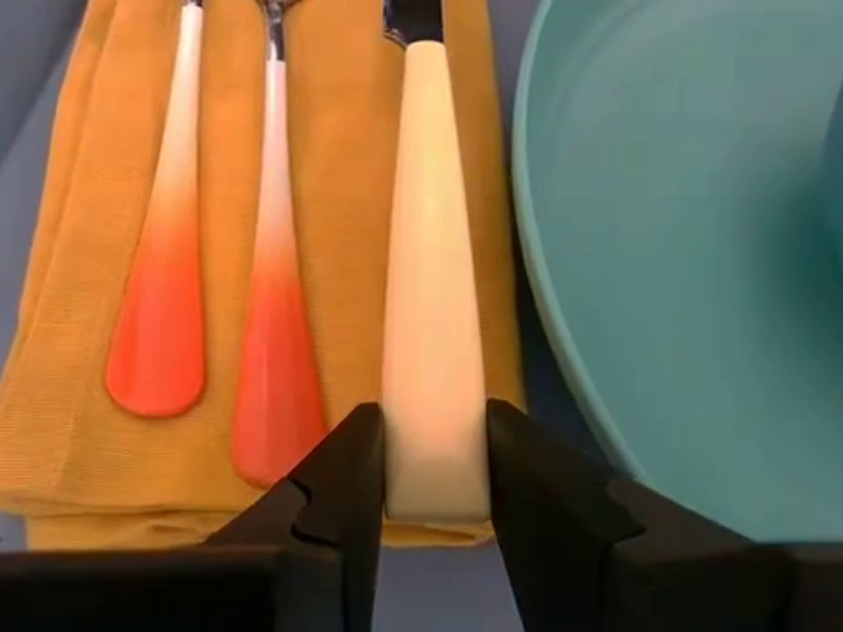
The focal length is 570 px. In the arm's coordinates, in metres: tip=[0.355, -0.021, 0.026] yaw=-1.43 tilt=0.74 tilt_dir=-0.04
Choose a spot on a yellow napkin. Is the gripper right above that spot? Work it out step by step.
Yellow napkin: at (116, 480)
Where the gripper would land: (426, 420)
Offset right in the image ≈ -0.061 m
Offset up in the image ≈ -0.011 m
Image right, in the arm's axes = (cos(yaw), sin(yaw)) = (cos(-1.43), sin(-1.43)) = (0.140, -0.990)
Image up, in the arm's axes = (-sin(yaw), cos(yaw)) = (0.990, 0.140)
Move = offset right × image right + offset up × image up = -0.061 × (0.140, -0.990) + (-0.011) × (0.990, 0.140) = (-0.019, 0.059) m
Goal = tip + move = (0.355, -0.021) + (-0.019, 0.059) = (0.336, 0.038) m
Distance to move = √((-0.019)² + 0.059²) = 0.062 m
Lined up (within 0.02 m)? 0.062 ≥ 0.02, so no
